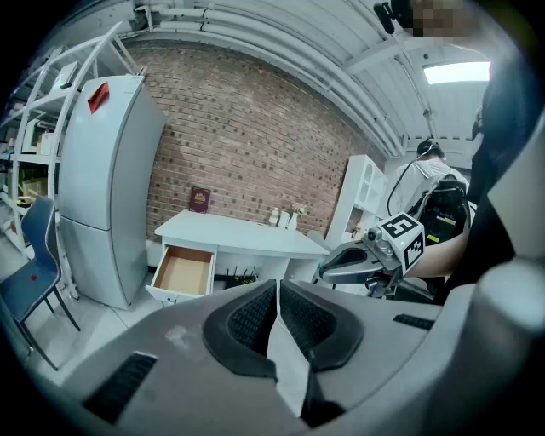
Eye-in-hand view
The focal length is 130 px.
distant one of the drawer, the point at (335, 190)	the point at (335, 190)
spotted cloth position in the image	not in this picture
